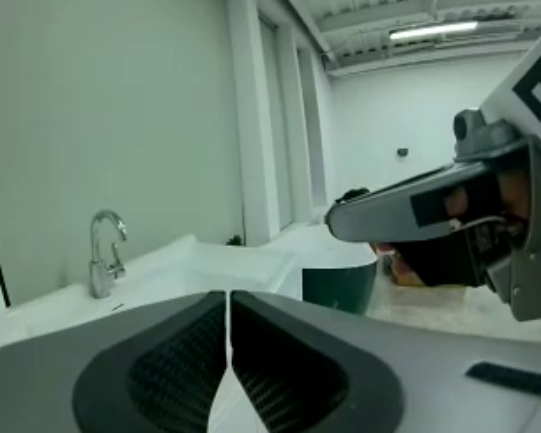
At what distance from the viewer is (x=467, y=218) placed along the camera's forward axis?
5.55 inches

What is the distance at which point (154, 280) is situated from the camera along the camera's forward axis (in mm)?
834

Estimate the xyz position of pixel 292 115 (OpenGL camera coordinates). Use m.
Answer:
(0.258, 1.073, -2.746)

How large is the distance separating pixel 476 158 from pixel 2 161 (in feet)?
3.146

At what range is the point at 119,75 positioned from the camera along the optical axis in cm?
86.9

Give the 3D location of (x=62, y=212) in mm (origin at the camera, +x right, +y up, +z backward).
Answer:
(-670, -13, -719)

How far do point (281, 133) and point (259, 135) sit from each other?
3.055 ft

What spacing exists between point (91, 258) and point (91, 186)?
0.261 m

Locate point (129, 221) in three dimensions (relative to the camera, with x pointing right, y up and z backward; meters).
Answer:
(-0.561, -0.036, -0.990)

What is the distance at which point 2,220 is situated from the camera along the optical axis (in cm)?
53.6

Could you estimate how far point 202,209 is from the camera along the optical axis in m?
1.466

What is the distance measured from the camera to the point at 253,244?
2.032 metres

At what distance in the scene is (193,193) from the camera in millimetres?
1383

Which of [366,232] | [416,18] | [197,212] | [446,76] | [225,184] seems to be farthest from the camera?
[446,76]

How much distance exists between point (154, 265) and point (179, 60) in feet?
3.469

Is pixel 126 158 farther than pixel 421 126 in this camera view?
No

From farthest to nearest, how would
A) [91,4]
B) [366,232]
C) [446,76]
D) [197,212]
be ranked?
[446,76], [197,212], [91,4], [366,232]

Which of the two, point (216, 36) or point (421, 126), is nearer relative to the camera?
point (216, 36)

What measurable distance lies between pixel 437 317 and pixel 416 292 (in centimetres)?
37.3

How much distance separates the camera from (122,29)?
844 millimetres

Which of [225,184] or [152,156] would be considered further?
[225,184]

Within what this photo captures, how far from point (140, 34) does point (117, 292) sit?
43.11 inches

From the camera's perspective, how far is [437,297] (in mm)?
1963
